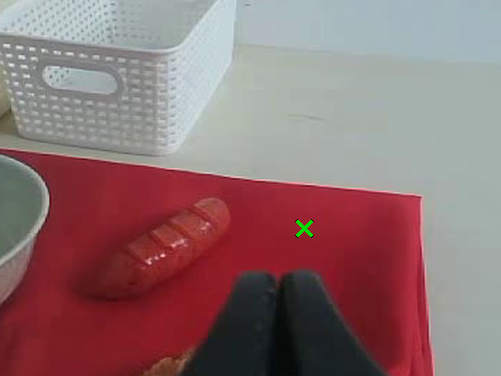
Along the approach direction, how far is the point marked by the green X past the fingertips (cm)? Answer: 28.1
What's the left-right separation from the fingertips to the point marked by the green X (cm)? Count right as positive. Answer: 2.1
